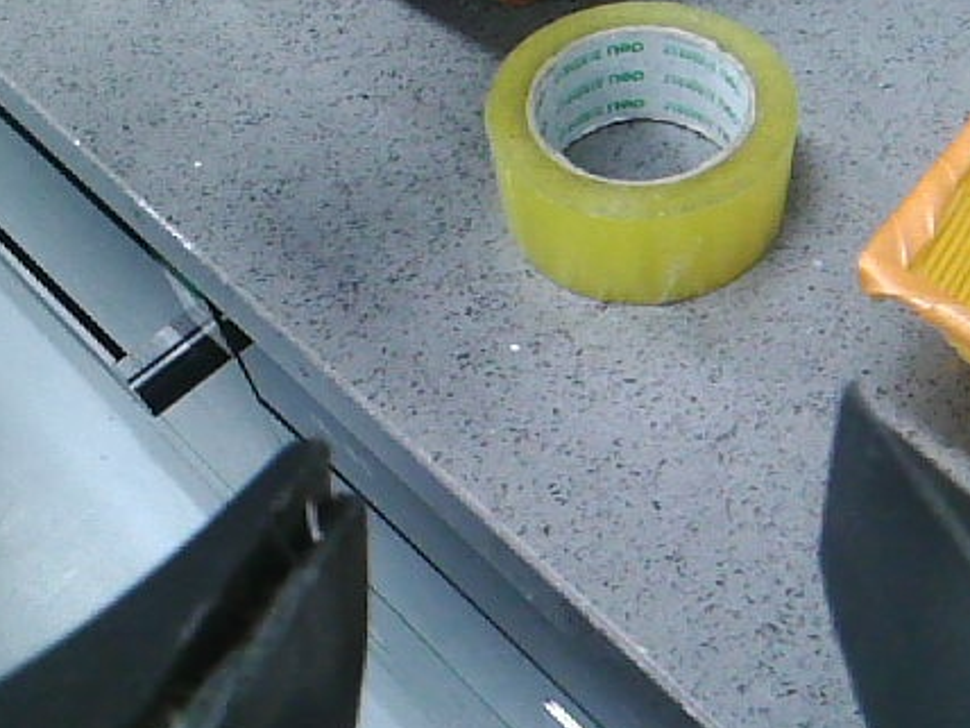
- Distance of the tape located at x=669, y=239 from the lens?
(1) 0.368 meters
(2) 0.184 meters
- (1)
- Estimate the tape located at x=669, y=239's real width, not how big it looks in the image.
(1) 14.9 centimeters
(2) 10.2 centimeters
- (2)
